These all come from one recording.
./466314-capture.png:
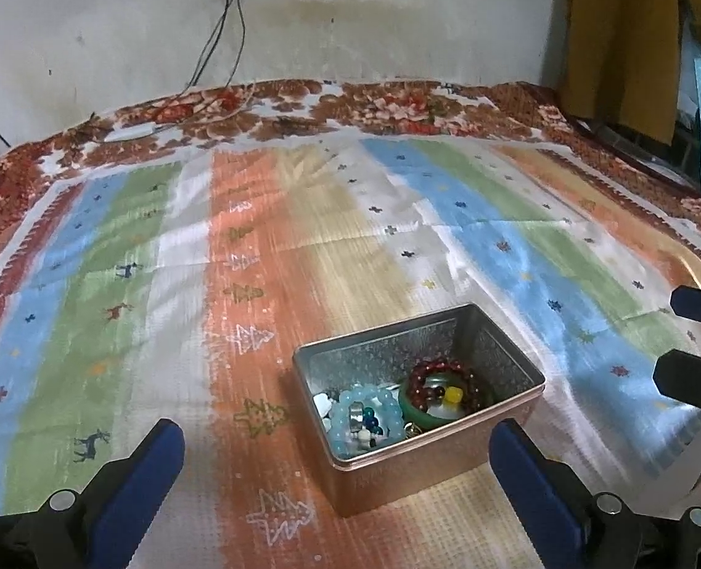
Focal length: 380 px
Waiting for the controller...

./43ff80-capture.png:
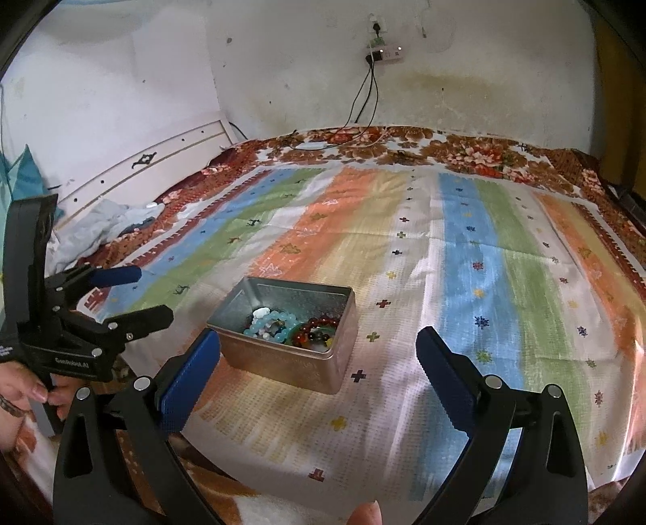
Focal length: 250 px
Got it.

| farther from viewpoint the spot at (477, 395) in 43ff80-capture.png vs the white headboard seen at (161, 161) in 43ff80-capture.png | The white headboard seen at (161, 161) in 43ff80-capture.png. |
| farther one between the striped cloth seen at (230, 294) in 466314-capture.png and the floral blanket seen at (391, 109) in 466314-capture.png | The floral blanket. |
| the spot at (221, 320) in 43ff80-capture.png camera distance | 25 centimeters. |
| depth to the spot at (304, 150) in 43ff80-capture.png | 102 centimeters. |
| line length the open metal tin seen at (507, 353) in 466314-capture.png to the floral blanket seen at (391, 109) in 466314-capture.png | 90 centimeters. |
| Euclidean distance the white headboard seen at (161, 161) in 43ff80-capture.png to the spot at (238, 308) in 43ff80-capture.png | 105 centimeters. |
